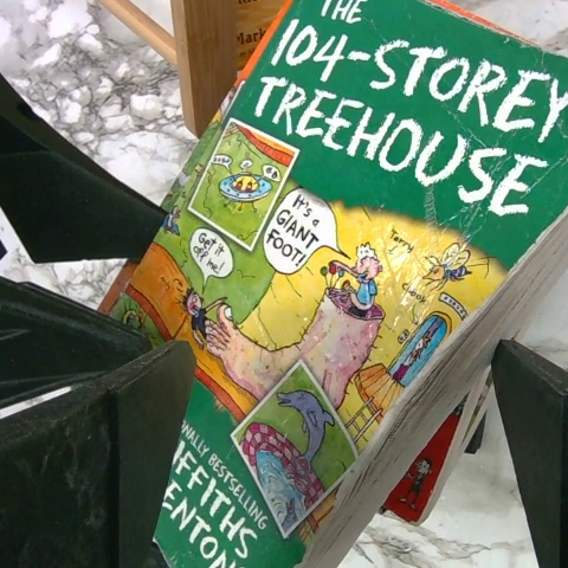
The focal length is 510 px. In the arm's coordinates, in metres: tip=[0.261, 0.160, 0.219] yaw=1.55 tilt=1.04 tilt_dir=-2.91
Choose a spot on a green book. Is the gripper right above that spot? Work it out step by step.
Green book: pixel (419, 156)
Where the gripper would land: (338, 350)
Gap right in the image ≈ 0.026 m
Gap up in the image ≈ 0.054 m
Image right, in the arm's axes = (cos(yaw), sin(yaw)) = (cos(1.55), sin(1.55)) = (0.021, 1.000)
Image up, in the arm's axes = (-sin(yaw), cos(yaw)) = (-1.000, 0.021)
Move = gap right · image right + gap up · image up = 0.026 · (0.021, 1.000) + 0.054 · (-1.000, 0.021) = (-0.053, 0.027) m
New position = tip + move = (0.261, 0.160) + (-0.053, 0.027) = (0.208, 0.187) m
Length of the move = √((-0.053)² + 0.027²) = 0.059 m
Lined up (within 0.02 m)? 0.059 ≥ 0.02, so no
